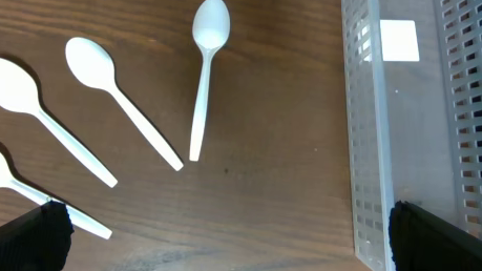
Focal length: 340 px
Question: Down or up in the picture: which way must the white container at (451, 145) go to end up at the white spoon at (89, 59)?
Answer: up

Question: Which side of the image would the white spoon at (89, 59) move toward on its way to the white container at (451, 145), the left or the right?
Answer: right

Question: Quick check: if the gripper pushes 40 centimeters straight ahead, do the fingertips go beyond the white spoon at (89, 59)? Answer yes or no.
Answer: yes

